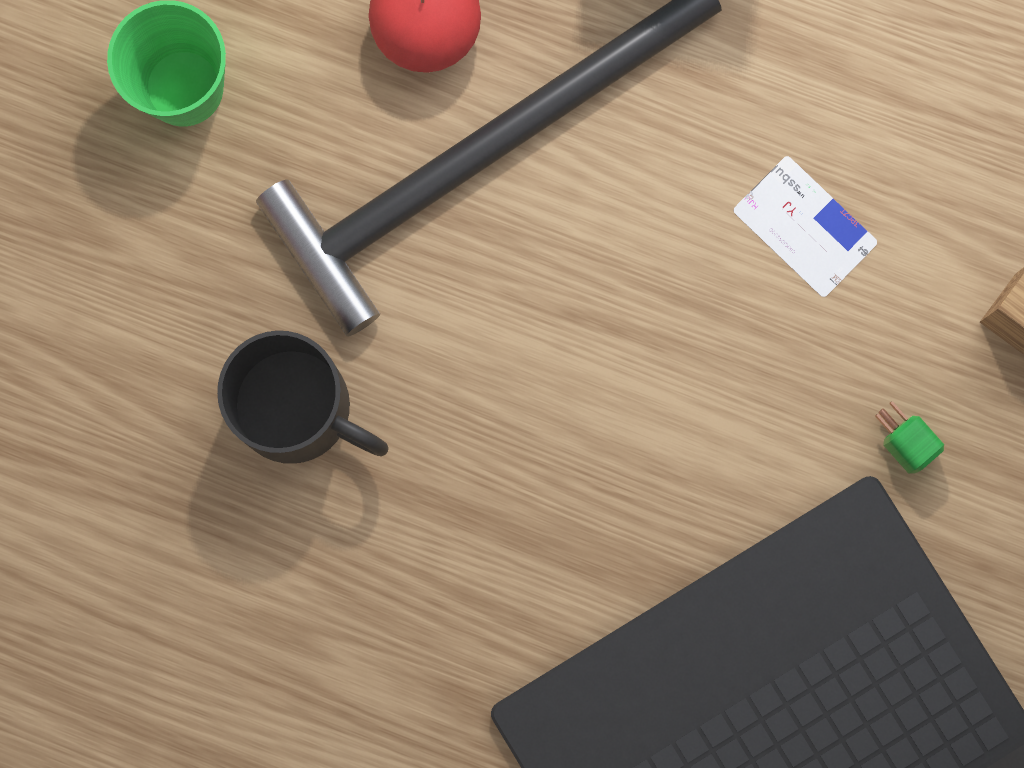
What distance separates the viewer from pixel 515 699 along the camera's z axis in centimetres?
148.2

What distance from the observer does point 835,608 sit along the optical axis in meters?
1.488

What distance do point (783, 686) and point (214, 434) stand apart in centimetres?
41.2

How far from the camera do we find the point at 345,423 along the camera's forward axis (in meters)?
1.444

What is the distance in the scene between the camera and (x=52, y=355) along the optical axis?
4.993 ft

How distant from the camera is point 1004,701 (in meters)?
1.481

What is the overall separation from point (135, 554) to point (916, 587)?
1.695 feet

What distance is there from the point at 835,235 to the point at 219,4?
0.448 m

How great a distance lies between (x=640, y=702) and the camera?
1481mm

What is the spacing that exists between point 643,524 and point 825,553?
12.1cm

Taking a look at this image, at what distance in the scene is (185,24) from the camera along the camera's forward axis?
149.8 cm

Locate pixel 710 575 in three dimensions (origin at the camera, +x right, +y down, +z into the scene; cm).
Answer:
(13.1, 12.6, 149.1)

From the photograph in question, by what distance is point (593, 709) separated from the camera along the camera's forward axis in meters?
1.481

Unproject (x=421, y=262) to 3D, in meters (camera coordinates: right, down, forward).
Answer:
(-0.061, -0.082, 1.529)
